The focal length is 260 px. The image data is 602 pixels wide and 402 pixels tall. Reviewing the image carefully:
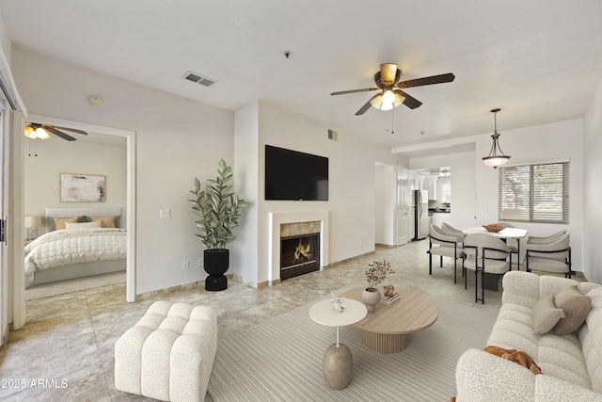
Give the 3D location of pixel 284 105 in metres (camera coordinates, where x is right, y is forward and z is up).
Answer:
(-0.28, 4.33, 1.59)

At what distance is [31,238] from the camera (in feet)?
18.0

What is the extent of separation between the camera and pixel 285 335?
2.67 metres

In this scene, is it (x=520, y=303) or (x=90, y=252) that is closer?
(x=520, y=303)

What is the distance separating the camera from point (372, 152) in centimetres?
670

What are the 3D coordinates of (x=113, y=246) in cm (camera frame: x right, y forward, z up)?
(-337, 464, -81)

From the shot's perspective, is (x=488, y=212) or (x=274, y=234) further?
(x=488, y=212)

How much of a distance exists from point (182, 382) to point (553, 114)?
6607 mm

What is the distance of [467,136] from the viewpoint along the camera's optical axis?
240 inches

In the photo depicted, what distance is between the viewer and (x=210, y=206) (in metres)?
4.12

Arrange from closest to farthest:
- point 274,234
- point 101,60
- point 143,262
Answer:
point 101,60, point 143,262, point 274,234

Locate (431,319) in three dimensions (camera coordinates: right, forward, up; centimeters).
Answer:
(115, 229, -105)

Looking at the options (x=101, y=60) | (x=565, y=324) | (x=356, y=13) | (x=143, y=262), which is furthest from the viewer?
(x=143, y=262)

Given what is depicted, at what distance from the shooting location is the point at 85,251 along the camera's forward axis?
4391mm

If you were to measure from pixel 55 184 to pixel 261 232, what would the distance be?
17.1 ft

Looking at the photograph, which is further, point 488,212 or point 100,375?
point 488,212

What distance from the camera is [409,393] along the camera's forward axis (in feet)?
6.08

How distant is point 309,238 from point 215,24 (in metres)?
3.73

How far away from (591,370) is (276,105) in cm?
434

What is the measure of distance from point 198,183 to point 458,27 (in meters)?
3.56

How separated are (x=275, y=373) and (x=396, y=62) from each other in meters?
3.33

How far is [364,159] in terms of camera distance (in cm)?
643

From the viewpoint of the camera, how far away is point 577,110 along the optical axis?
442 centimetres
